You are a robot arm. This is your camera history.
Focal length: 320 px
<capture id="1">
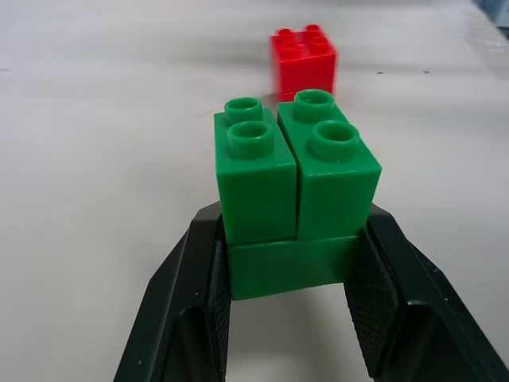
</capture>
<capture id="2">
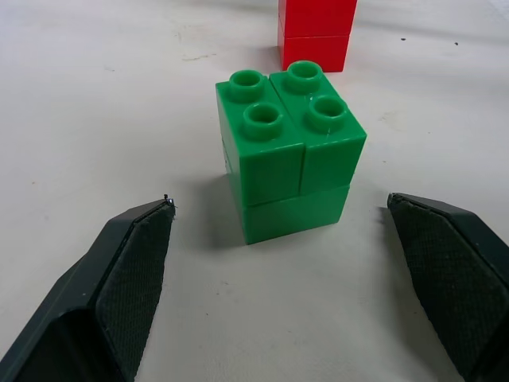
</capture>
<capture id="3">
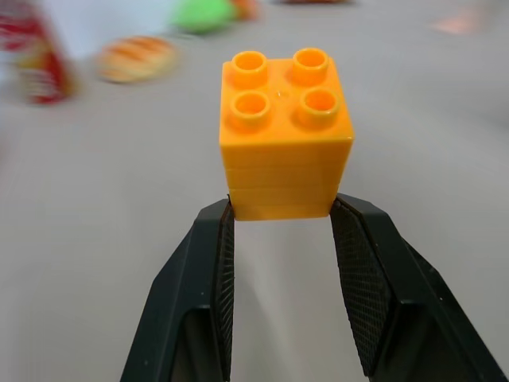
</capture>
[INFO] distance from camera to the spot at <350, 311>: 3.1 inches
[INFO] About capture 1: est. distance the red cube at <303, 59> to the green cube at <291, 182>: 4.5 inches
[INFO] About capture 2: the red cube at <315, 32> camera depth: 5.4 inches
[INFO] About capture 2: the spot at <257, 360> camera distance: 2.9 inches
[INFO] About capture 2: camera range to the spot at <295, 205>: 3.4 inches
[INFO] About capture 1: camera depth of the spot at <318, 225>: 2.8 inches
